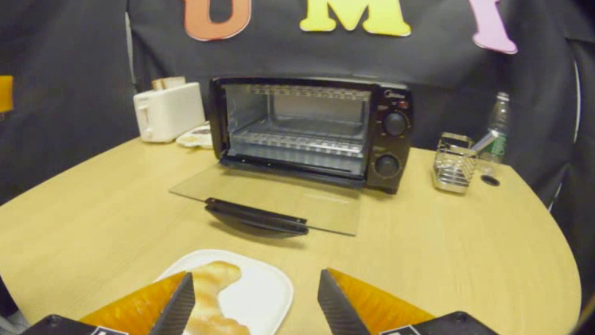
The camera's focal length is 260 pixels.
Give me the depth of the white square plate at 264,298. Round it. About 0.23 m.
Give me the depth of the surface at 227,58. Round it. About 0.79 m.
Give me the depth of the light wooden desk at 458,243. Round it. About 0.32 m.
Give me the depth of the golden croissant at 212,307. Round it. About 0.20 m.
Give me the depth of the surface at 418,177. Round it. About 0.52 m.
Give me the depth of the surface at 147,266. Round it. About 0.25 m.
